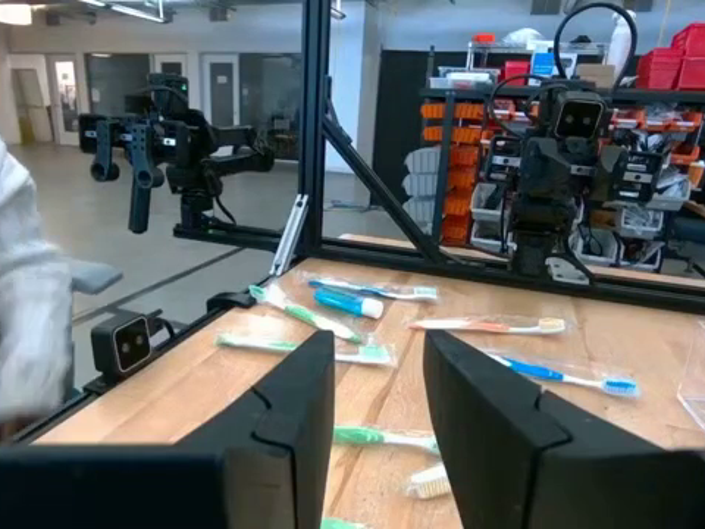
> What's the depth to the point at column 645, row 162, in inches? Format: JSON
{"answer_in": 82.3}
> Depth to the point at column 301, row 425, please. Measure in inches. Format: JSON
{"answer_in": 2.5}
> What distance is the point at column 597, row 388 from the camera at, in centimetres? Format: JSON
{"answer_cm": 46.8}
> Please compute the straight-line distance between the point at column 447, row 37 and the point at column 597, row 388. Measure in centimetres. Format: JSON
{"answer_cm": 489.5}
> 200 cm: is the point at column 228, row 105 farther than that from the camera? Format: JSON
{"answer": true}
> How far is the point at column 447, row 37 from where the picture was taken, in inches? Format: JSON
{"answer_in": 185.2}
